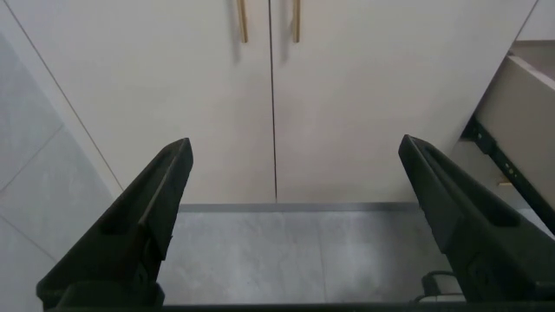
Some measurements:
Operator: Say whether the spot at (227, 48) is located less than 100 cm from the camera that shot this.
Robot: Yes
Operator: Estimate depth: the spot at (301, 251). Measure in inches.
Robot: 30.9 in, roughly.
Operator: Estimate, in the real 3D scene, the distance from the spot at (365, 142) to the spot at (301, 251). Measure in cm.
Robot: ~36.0 cm
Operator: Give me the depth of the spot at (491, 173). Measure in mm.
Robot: Roughly 684 mm from the viewpoint.
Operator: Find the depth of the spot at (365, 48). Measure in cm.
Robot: About 47.3 cm from the camera.
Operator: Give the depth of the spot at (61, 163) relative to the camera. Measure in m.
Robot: That's 0.553 m.
